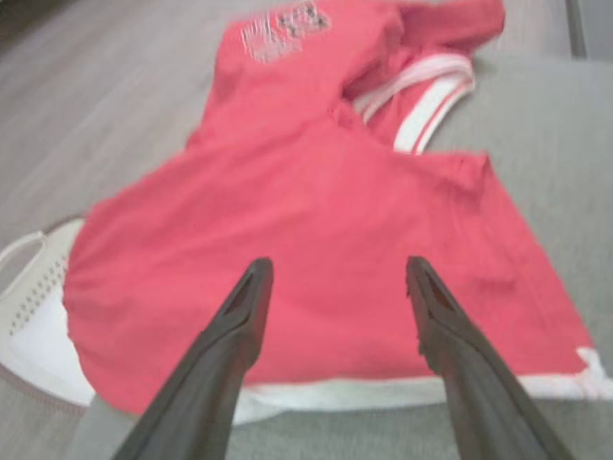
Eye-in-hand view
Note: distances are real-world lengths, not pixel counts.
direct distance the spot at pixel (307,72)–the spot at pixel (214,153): 86 mm
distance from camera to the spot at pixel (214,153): 226 mm
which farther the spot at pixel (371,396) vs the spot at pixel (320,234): The spot at pixel (320,234)
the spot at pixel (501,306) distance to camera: 162 mm
